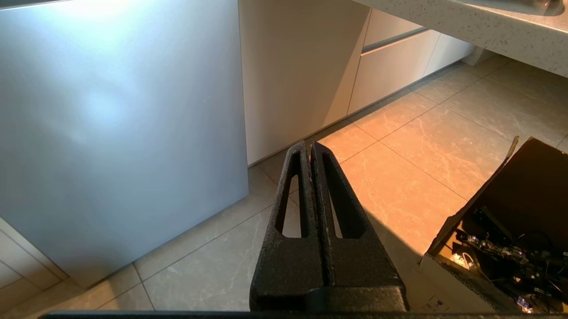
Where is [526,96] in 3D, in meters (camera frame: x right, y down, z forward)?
(1.561, -0.406, 1.808)

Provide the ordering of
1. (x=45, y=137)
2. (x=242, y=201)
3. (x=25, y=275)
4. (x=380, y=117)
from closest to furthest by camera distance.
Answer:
(x=45, y=137) → (x=25, y=275) → (x=242, y=201) → (x=380, y=117)

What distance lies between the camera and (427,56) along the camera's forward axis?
1630mm

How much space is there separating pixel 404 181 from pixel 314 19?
2.545 ft

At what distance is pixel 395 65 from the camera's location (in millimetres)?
1461

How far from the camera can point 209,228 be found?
106.8cm

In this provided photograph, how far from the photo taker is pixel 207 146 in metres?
0.852

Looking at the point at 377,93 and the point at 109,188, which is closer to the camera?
the point at 109,188

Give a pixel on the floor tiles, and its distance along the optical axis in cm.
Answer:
(399, 177), 128.1 cm

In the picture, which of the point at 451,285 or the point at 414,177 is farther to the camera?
the point at 414,177

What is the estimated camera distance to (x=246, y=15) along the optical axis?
0.773m

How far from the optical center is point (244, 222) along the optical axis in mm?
1093

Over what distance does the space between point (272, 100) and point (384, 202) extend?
0.616m

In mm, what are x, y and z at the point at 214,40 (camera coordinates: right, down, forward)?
(-163, -283, 677)

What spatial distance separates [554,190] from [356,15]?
2.926ft

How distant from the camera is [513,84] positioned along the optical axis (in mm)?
1914

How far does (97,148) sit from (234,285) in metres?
0.576

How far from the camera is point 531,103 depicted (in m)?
1.755
